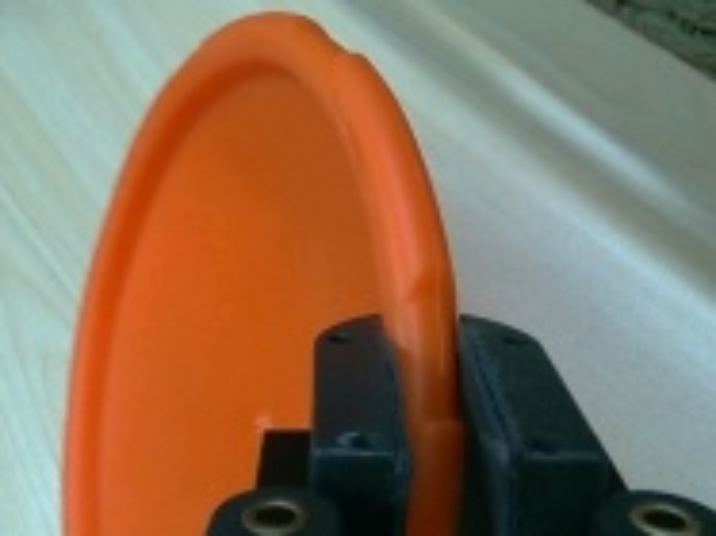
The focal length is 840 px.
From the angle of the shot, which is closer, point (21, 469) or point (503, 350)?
point (503, 350)

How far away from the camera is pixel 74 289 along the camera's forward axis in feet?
0.814

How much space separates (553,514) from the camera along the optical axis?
72mm

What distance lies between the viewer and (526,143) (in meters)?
0.221

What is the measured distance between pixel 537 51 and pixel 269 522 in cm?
19.2

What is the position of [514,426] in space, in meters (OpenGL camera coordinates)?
(0.014, -0.015, -0.077)

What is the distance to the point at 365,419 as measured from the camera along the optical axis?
0.080m

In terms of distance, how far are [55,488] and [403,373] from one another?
0.159 metres

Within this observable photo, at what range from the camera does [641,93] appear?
0.217 metres

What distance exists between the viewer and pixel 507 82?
0.763 feet

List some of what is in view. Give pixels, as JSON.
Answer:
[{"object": "orange plate", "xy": [231, 300]}]

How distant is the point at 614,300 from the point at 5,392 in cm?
17.1

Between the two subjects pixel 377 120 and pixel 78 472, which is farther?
pixel 78 472

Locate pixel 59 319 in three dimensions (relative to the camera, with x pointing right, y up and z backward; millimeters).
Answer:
(-89, -16, -245)

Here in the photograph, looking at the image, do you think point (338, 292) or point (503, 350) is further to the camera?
point (338, 292)

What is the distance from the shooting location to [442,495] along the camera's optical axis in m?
0.088

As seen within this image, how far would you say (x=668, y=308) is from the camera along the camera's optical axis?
0.617 ft

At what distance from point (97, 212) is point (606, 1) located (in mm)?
160
